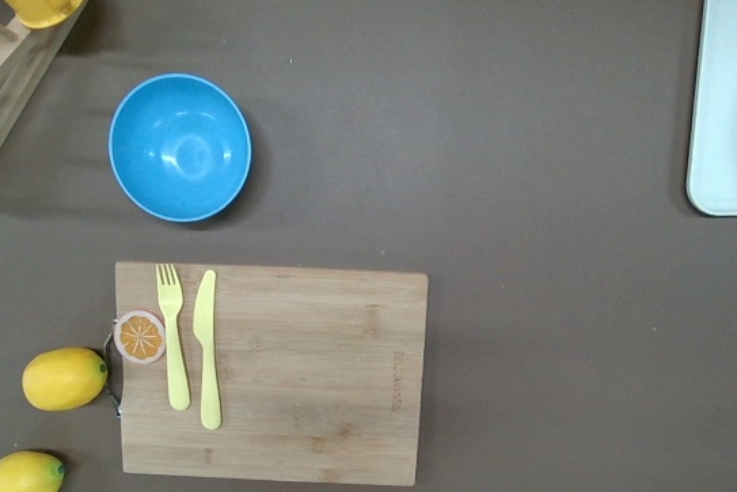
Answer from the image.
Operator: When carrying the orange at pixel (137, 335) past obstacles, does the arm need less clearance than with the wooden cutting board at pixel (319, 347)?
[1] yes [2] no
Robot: 1
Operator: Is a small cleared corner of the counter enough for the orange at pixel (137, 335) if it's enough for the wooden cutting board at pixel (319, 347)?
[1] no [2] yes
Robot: 2
